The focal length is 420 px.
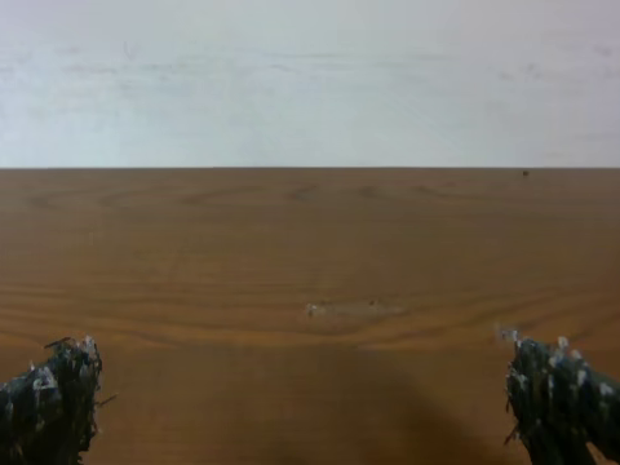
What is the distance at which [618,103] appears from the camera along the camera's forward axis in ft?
1.882

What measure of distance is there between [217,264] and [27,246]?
0.210 meters

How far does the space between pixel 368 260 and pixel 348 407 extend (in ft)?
0.562

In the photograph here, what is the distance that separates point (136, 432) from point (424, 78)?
1.671 ft

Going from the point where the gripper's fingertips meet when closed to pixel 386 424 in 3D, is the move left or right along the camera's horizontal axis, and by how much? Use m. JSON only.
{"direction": "right", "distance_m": 0.053}

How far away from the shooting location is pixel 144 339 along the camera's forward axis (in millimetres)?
324

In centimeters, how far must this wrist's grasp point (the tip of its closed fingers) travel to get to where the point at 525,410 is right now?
5.1

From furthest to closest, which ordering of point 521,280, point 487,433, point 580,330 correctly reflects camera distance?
point 521,280 → point 580,330 → point 487,433

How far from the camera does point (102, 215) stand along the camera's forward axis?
0.488m

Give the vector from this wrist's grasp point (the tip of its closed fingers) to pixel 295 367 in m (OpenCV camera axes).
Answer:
(-0.007, 0.064, 0.210)

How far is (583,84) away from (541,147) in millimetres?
91

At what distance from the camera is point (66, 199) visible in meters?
0.519

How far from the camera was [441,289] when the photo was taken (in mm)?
384

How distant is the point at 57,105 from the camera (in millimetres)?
559

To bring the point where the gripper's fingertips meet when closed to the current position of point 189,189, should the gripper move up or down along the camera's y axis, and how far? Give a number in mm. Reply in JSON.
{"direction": "up", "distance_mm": 92}

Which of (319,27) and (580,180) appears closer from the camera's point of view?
(319,27)

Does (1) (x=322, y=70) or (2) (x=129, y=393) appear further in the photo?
(1) (x=322, y=70)

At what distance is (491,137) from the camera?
1.943 ft

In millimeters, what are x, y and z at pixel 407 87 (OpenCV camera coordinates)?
(128, -192, 556)

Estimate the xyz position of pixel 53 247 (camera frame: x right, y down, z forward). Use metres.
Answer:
(-0.270, 0.016, 0.428)

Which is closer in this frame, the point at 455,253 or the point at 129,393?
the point at 129,393

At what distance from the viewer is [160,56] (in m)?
0.532

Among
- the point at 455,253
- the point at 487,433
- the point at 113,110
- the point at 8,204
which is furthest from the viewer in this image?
the point at 113,110

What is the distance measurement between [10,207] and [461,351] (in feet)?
1.741

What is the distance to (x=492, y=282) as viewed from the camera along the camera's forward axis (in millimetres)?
395

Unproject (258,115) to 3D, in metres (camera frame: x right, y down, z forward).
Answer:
(-0.070, -0.160, 0.571)

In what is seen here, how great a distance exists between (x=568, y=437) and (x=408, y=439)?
0.198 m
